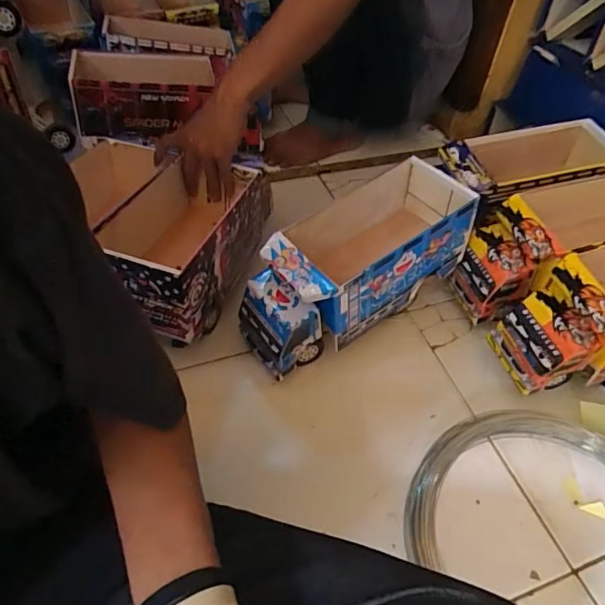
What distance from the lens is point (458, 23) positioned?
105.7cm

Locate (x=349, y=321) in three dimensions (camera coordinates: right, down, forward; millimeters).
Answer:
(61, 25, 632)

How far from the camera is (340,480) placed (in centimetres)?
59.5

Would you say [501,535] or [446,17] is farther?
[446,17]

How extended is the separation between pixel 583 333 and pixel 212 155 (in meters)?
0.533

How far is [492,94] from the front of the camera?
1008mm

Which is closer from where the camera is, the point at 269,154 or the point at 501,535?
the point at 501,535

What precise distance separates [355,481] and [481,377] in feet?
0.802

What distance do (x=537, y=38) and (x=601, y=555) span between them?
2.818 feet

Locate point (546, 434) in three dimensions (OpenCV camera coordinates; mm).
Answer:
(320, 173, 638)

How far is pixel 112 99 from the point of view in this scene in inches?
32.80

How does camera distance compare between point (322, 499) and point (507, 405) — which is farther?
point (507, 405)

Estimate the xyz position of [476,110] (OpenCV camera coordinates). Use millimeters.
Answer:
(366, -404, 1024)

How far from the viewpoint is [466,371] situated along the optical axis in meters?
0.703

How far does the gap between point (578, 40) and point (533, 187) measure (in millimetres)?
351

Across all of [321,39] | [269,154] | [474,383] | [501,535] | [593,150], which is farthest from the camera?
[269,154]

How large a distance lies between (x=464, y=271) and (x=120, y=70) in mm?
716

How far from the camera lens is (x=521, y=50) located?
937 millimetres

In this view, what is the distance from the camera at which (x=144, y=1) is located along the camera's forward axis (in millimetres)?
1225

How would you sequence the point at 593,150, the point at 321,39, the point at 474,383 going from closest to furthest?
the point at 321,39 < the point at 474,383 < the point at 593,150

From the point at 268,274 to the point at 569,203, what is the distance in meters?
0.488

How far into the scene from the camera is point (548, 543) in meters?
0.562

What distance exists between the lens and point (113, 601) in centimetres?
34.9
